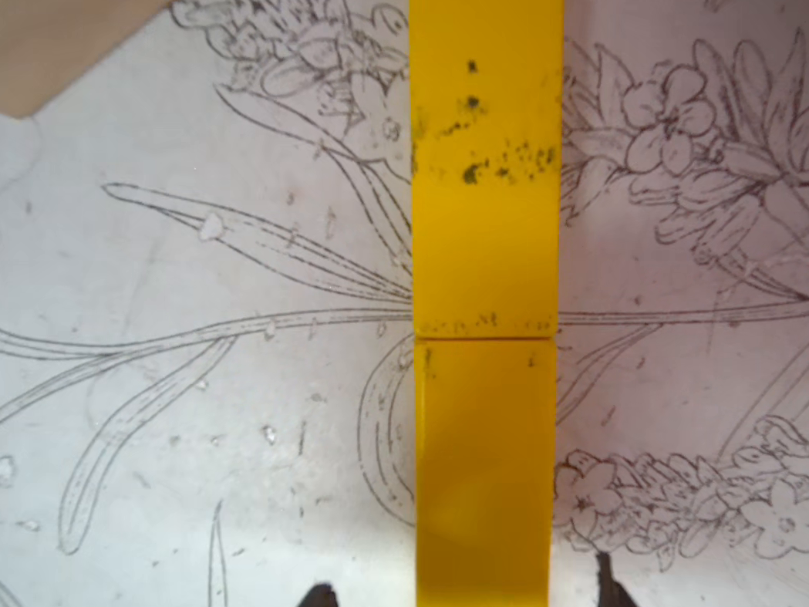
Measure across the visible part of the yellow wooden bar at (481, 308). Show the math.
Real span: about 2.9 cm
Edges: (414, 308), (557, 308)
Span in pixels = 557 - 414 = 143 px
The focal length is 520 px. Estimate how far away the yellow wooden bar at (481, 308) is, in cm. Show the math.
Distance = focal length * real span / span in pixels = 520 * 2.9 / 143 = 10.5 cm
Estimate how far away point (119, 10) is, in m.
0.101
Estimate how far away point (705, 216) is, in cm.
12.0
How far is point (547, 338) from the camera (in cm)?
10.8
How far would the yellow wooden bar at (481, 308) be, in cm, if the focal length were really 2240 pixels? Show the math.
Distance = focal length * real span / span in pixels = 2240 * 2.9 / 143 = 45.4 cm
